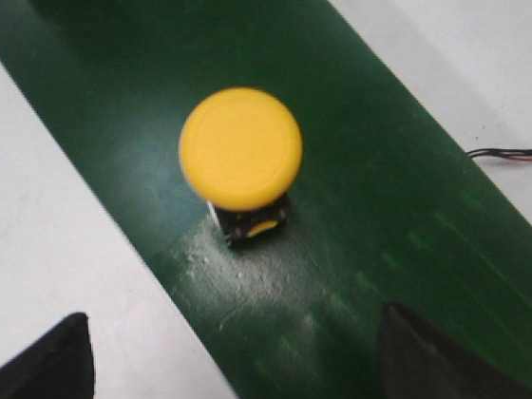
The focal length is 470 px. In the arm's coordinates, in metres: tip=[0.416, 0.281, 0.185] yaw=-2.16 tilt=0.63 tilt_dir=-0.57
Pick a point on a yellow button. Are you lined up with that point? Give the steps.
Yellow button: pixel (240, 147)
Spot straight below the gripper: (246, 345)
Error right in the picture: about 0.000 m
Error up in the picture: about 0.054 m
Picture right, in the arm's axes = (cos(yaw), sin(yaw)) = (cos(-2.16), sin(-2.16)) = (-0.556, -0.831)
Picture up, in the arm's axes = (-sin(yaw), cos(yaw)) = (0.831, -0.556)
Move = error right * picture right + error up * picture up = 0.000 * (-0.556, -0.831) + 0.054 * (0.831, -0.556) = (0.045, -0.030) m
New position = tip + move = (0.416, 0.281) + (0.045, -0.030) = (0.461, 0.251) m
Length of the move = sqrt(0.045^2 + (-0.030)^2) = 0.054 m
Lined up (within 0.02 m)? 0.054 >= 0.02, so no
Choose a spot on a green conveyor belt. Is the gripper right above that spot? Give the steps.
Green conveyor belt: pixel (399, 220)
Spot straight below the gripper: (246, 345)
Error right in the picture: about 0.070 m
Error up in the picture: about 0.053 m
Picture right, in the arm's axes = (cos(yaw), sin(yaw)) = (cos(-2.16), sin(-2.16)) = (-0.556, -0.831)
Picture up, in the arm's axes = (-sin(yaw), cos(yaw)) = (0.831, -0.556)
Move = error right * picture right + error up * picture up = 0.070 * (-0.556, -0.831) + 0.053 * (0.831, -0.556) = (0.005, -0.088) m
New position = tip + move = (0.416, 0.281) + (0.005, -0.088) = (0.421, 0.193) m
Length of the move = sqrt(0.005^2 + (-0.088)^2) = 0.088 m
Lined up (within 0.02 m)? 0.088 >= 0.02, so no
